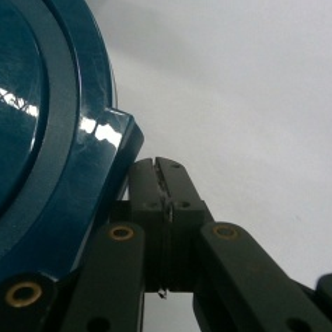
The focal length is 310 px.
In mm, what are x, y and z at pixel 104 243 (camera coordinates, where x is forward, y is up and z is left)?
(65, -17, 14)

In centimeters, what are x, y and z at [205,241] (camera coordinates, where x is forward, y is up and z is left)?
(6.9, -1.7, -0.8)

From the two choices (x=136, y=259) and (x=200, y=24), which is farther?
(x=200, y=24)

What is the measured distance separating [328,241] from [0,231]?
0.504 feet

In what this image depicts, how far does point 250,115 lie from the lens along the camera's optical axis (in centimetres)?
17.4

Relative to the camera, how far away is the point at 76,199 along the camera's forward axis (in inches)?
3.16

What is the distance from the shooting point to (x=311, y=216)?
0.543 feet

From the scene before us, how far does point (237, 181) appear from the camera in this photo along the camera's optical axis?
164 mm

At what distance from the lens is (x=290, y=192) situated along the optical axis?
0.167 metres

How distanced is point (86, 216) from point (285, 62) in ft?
0.506

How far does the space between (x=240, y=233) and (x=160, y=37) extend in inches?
5.52

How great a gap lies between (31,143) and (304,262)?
0.463 feet

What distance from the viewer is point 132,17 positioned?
0.587 feet

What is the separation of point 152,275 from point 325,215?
4.87 inches

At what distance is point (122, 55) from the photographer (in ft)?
0.568

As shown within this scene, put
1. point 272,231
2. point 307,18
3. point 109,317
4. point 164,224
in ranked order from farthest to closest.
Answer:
point 307,18 → point 272,231 → point 164,224 → point 109,317

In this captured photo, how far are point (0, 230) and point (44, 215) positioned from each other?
12 mm

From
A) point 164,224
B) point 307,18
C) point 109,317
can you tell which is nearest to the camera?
point 109,317

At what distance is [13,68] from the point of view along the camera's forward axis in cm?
8.7

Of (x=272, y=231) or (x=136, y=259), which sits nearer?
(x=136, y=259)

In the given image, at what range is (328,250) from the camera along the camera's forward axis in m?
0.162

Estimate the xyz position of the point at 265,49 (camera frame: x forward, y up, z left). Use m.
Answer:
(0.183, 0.067, -0.056)

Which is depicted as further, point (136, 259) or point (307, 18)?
point (307, 18)
